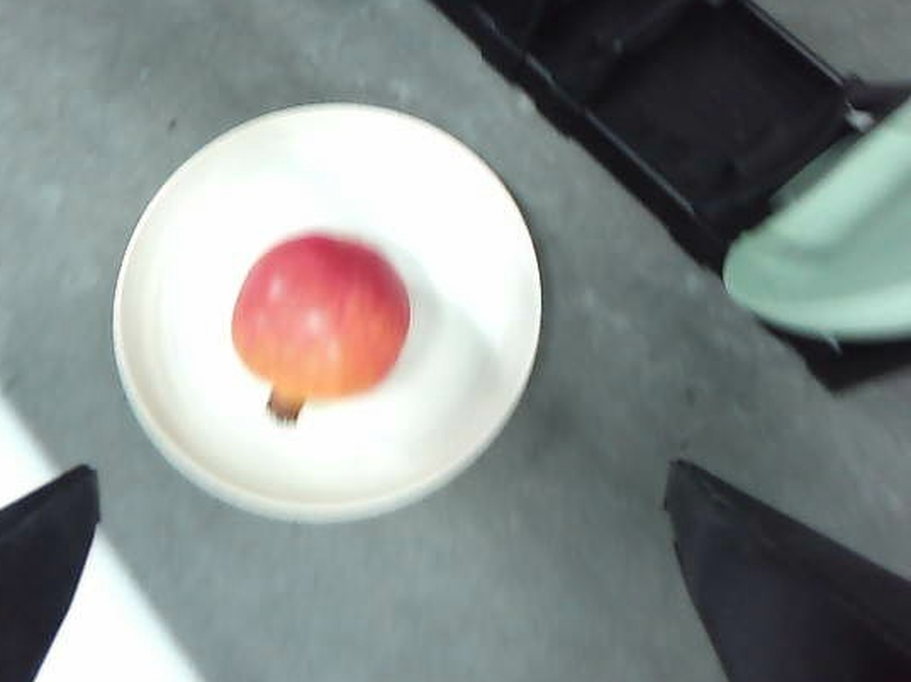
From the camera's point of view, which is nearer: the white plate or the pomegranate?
The pomegranate

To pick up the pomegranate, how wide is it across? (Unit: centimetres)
Roughly 8cm

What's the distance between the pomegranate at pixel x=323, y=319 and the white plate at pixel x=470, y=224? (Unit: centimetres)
Roughly 11cm

